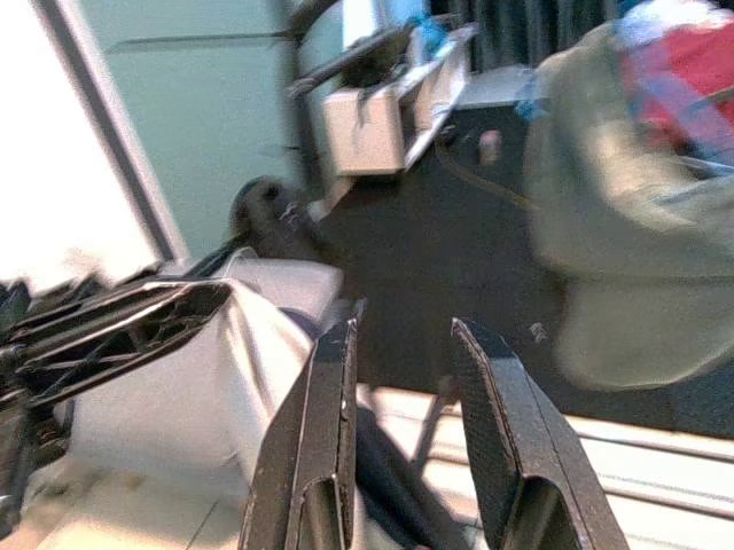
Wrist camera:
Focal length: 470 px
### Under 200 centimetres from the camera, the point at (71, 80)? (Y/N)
Y

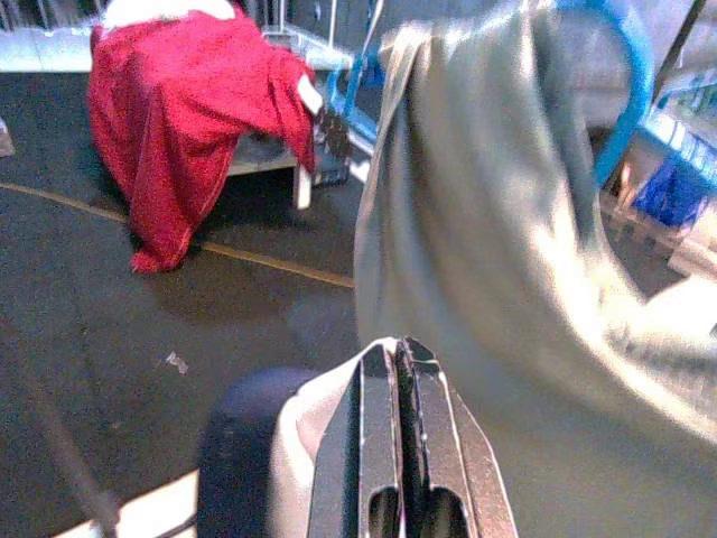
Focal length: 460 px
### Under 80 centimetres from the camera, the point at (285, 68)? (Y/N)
N

